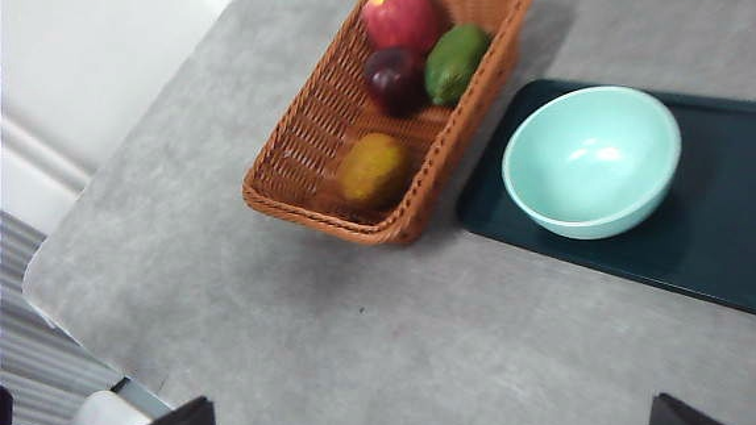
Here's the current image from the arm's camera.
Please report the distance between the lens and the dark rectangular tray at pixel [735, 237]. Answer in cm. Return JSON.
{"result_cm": 40.8}

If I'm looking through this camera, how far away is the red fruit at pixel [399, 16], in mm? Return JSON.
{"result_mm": 556}

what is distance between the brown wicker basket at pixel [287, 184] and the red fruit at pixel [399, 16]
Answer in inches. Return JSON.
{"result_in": 7.5}

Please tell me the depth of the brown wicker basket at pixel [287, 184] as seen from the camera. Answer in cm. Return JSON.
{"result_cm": 57.2}

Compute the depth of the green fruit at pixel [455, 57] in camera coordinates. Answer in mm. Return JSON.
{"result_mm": 522}

